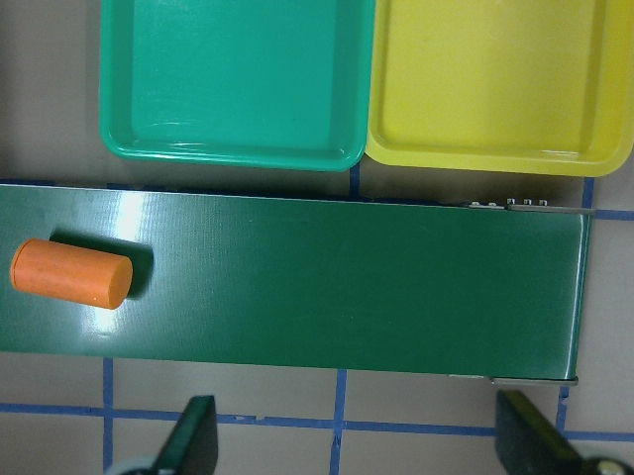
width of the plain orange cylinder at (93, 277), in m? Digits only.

0.045

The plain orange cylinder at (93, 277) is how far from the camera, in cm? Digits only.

37.7

